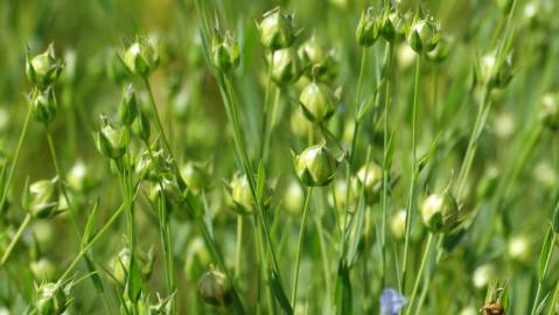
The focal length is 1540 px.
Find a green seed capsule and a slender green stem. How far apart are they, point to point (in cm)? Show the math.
Green seed capsule: at (315, 166), depth ≈ 26.4 cm
Slender green stem: at (412, 175), depth ≈ 27.3 cm
Gap across the image ≈ 1.7 cm
Depth gap = 27.3 - 26.4 = 0.9 cm
Total distance = sqrt(gap across the image^2 + depth gap^2) = sqrt(1.7^2 + 0.9^2) = 1.9 cm
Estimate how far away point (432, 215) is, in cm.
27.4
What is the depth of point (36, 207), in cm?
29.3
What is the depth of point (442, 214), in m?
0.274
